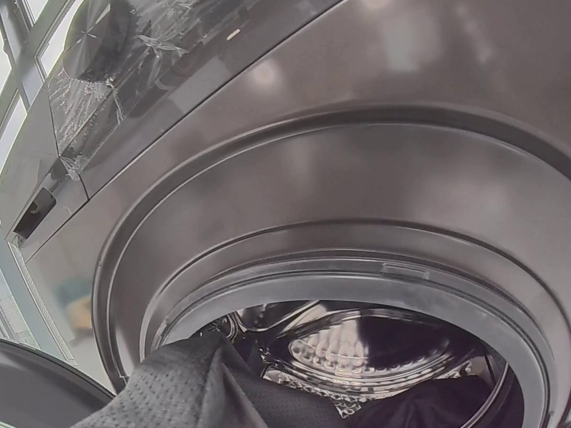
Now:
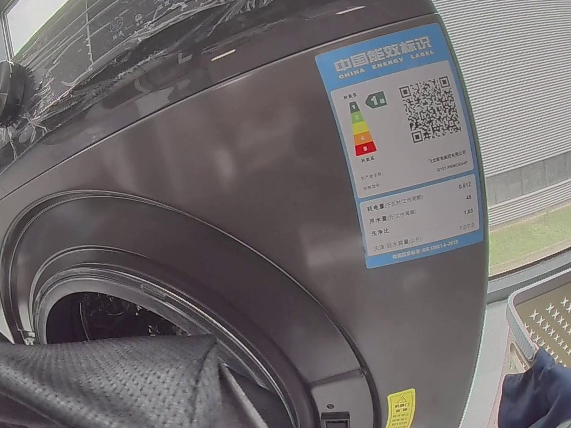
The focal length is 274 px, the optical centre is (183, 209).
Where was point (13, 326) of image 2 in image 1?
[113, 372]
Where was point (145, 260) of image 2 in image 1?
[377, 223]
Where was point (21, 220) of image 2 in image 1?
[131, 217]
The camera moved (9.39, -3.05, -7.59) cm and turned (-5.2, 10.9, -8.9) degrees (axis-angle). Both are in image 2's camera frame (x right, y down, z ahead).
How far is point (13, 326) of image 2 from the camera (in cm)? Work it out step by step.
Match in image 1: (113, 372)
Lens distortion: too large to triangulate
Estimated depth ≈ 34.4 cm
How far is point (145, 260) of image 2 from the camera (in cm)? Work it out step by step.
Match in image 1: (377, 223)
Lens distortion: too large to triangulate
Estimated depth ≈ 20.1 cm
